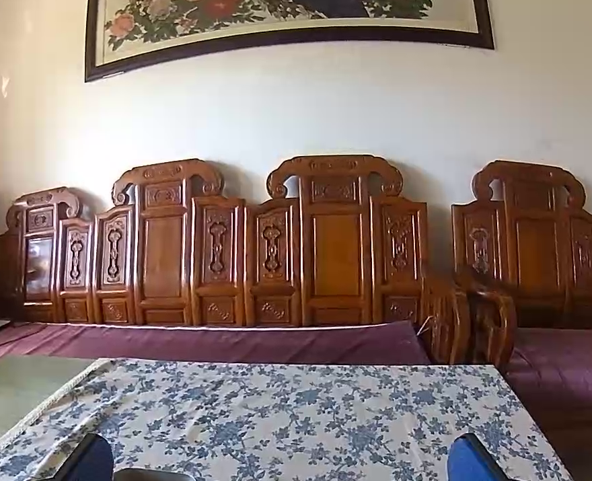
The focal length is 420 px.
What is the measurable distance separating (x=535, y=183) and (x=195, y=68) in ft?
4.891

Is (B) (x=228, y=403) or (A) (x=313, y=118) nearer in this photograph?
(B) (x=228, y=403)

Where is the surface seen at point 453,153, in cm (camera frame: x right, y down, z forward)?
(63.0, -37.1, 157.3)

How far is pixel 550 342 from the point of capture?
1206 mm

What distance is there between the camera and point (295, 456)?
1.876 ft

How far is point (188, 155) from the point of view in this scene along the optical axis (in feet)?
5.654

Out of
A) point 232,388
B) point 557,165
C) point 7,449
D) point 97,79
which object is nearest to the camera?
point 7,449

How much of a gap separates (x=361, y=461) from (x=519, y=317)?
1.179 meters

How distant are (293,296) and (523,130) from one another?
1.189 m

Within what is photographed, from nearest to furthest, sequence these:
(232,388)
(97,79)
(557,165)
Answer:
(232,388) < (557,165) < (97,79)

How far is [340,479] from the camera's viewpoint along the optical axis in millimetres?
510

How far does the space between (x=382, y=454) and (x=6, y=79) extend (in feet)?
8.263

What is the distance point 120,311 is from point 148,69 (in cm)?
110.5

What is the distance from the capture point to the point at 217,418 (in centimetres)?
69.1

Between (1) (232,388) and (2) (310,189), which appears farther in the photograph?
(2) (310,189)

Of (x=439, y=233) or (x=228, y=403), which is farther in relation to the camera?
(x=439, y=233)

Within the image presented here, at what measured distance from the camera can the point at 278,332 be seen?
147.3cm

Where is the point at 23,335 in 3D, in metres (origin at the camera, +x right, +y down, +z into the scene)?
(-1.212, 0.365, 1.517)

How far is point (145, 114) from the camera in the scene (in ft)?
5.671

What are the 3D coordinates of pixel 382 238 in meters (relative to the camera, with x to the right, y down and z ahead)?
(0.327, -0.013, 1.560)

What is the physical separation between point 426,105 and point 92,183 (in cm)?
151.0

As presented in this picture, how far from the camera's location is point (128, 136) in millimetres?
1749

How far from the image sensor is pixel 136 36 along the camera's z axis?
1679 millimetres
